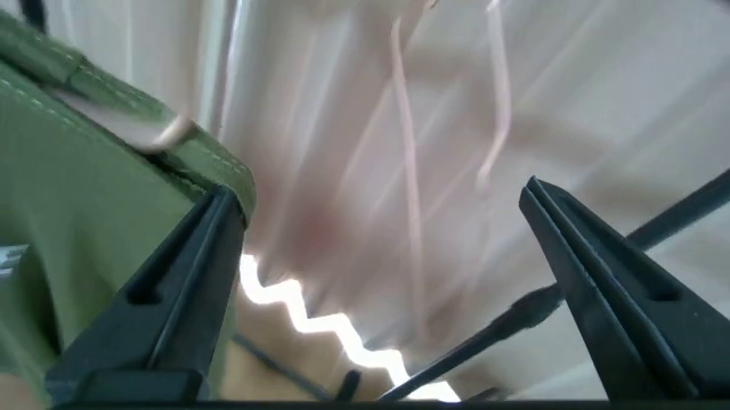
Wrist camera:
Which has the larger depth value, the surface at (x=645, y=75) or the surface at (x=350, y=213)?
surface at (x=350, y=213)

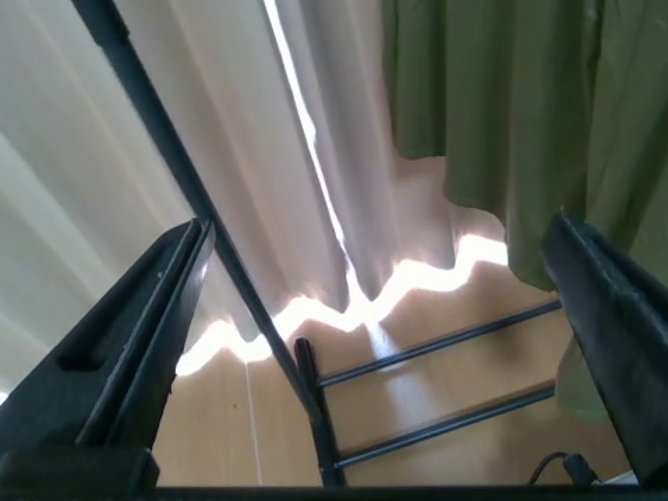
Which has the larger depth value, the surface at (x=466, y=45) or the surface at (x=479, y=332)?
surface at (x=479, y=332)

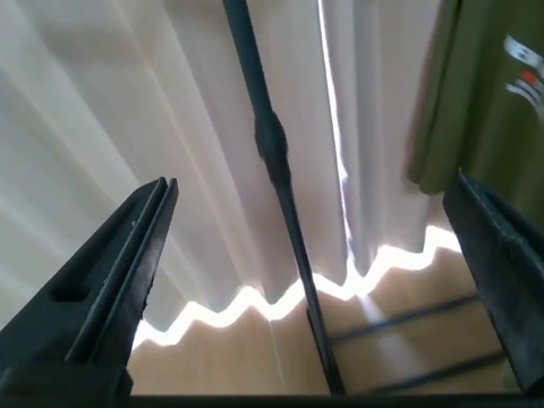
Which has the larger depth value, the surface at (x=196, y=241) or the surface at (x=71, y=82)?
surface at (x=196, y=241)

